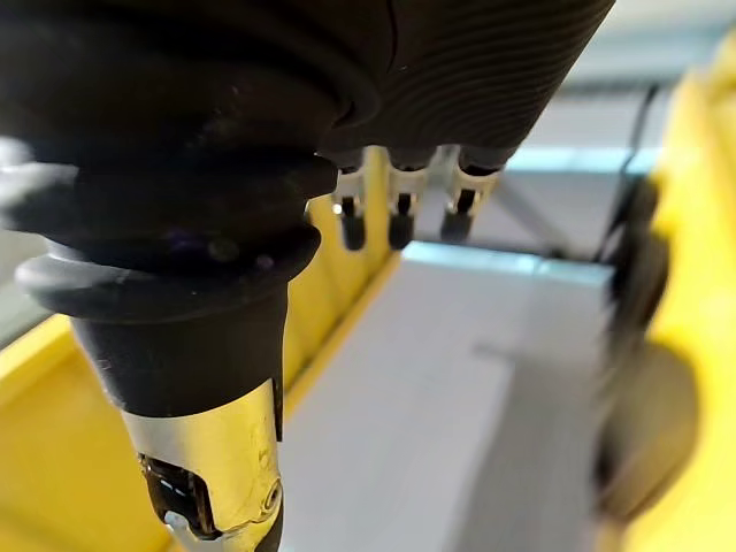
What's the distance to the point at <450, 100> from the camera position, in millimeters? 71 millimeters
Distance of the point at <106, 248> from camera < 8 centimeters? Yes
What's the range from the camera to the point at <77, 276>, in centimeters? 6 centimeters
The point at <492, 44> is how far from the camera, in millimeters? 58 millimeters
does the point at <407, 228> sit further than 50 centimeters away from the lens No
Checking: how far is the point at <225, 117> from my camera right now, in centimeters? 5 centimeters
